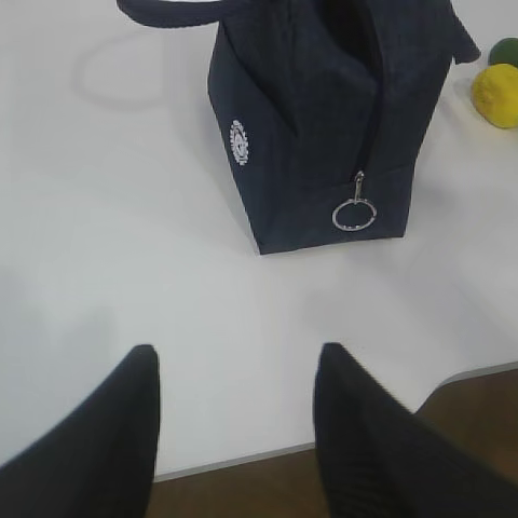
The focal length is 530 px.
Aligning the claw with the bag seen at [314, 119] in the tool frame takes 4.8 centimeters right and 2.7 centimeters up.
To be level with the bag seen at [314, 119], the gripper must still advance 22.4 centimeters.
